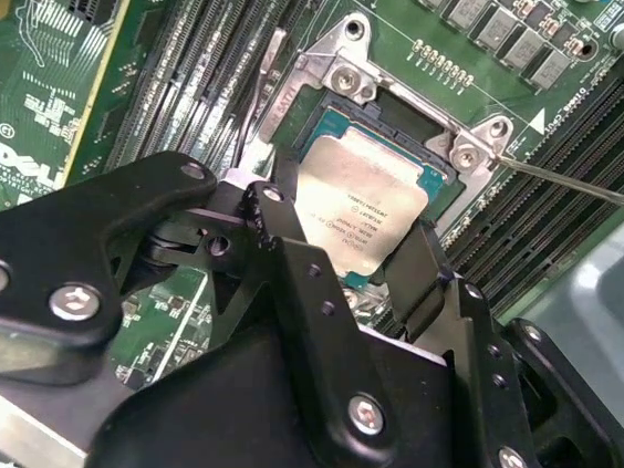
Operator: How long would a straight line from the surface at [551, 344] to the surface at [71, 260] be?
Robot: 11.0 cm.
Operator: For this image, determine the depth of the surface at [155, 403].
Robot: 5.8 cm.
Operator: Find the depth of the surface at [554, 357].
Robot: 10.5 cm.
